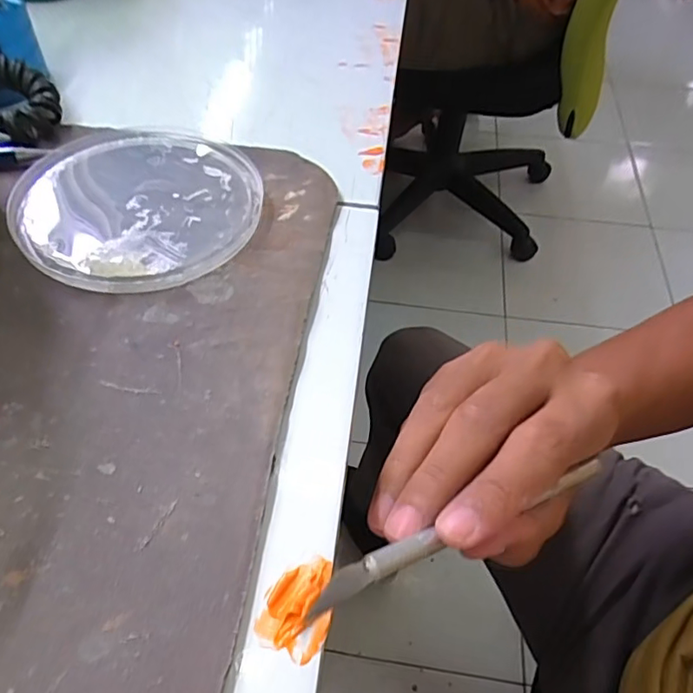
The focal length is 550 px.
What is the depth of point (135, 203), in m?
0.235
